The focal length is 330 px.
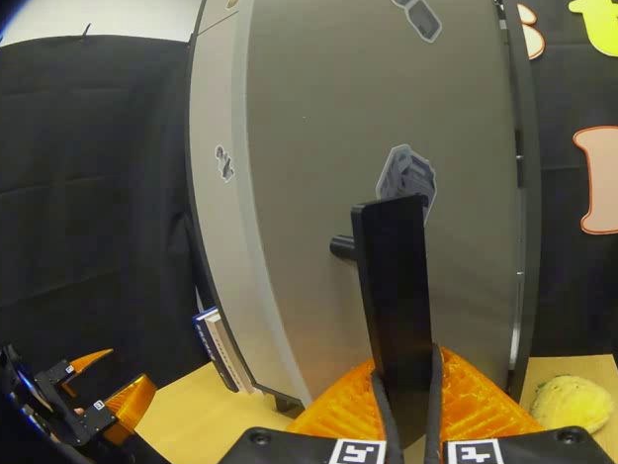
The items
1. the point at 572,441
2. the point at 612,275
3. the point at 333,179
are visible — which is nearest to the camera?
the point at 572,441

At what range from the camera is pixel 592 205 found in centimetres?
48.5

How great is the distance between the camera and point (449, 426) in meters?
0.07

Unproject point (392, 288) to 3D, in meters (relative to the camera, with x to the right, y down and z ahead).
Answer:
(0.029, 0.023, 0.108)

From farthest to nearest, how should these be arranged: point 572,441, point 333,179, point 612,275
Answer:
point 612,275, point 333,179, point 572,441

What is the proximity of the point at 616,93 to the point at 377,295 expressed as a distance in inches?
30.73

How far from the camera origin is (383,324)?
0.11 m

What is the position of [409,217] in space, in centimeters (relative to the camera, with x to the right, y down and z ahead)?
(3.6, -0.6, 10.9)

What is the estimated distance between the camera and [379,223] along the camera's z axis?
10.3cm

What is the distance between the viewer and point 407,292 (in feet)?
0.37

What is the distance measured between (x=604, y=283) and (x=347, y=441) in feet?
2.63

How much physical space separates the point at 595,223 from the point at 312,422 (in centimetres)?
75.0

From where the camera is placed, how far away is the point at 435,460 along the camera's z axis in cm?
6.1

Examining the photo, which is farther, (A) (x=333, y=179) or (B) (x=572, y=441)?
(A) (x=333, y=179)

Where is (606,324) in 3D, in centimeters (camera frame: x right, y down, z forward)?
(72.3, 29.3, 50.8)

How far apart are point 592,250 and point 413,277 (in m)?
0.71

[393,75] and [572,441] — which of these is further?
[393,75]

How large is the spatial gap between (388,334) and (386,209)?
52mm

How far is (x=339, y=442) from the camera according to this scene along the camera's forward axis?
7.1 cm

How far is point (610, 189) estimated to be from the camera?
452 millimetres

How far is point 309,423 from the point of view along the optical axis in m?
0.09

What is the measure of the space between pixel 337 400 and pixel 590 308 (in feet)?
2.64
